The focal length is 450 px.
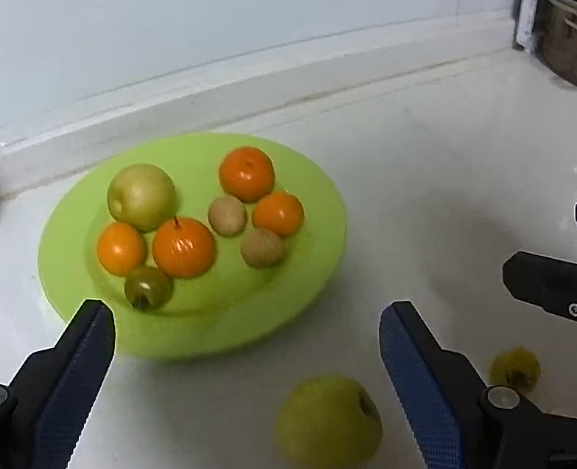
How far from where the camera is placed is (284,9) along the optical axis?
1.340 feet

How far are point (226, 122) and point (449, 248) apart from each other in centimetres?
25.1

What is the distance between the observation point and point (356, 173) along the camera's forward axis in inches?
15.06

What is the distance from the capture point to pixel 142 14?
0.34 m

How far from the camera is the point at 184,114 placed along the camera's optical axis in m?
0.41

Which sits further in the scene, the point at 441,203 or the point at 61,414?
the point at 441,203

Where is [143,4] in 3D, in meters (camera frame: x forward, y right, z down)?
(0.339, -0.123, -0.197)

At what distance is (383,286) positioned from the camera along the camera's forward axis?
0.970 ft

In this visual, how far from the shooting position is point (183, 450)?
217mm

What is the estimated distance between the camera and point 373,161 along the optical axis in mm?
396

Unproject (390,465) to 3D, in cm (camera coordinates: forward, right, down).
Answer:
(20.9, 5.5, 12.0)

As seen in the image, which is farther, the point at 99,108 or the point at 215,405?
the point at 99,108

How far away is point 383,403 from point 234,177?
0.19 metres

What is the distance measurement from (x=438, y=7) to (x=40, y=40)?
1.520 ft

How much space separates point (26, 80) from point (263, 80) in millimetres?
230

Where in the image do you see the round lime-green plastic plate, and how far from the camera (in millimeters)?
[297,309], 262 millimeters

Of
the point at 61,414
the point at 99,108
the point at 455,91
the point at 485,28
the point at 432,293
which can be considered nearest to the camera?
the point at 61,414

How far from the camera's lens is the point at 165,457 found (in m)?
0.21
